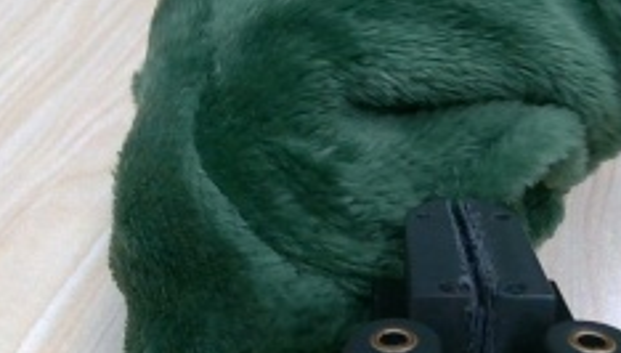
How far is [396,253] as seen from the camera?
99 mm

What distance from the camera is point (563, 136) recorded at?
0.305 ft

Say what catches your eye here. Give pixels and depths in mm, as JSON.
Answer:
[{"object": "plush", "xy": [375, 94], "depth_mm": 118}]

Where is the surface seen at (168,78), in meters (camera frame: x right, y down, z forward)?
(-0.029, -0.020, 0.127)

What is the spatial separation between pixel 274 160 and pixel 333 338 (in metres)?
0.039

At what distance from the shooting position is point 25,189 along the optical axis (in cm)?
20.5

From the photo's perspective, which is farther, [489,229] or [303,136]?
[303,136]

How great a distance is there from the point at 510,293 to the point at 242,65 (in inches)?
2.93

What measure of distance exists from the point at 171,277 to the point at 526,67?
8.3 cm

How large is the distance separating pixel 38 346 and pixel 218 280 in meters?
0.078

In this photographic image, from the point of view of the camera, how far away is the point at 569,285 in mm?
162

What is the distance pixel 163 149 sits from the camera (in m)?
0.114

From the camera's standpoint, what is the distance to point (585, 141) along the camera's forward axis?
0.098 meters

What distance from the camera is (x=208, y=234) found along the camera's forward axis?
4.72 inches

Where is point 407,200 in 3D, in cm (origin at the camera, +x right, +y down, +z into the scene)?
(1.7, 0.4, 10.0)

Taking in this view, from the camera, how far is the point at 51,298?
17.8 cm

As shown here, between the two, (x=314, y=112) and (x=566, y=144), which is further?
(x=314, y=112)

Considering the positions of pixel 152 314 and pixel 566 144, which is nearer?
pixel 566 144
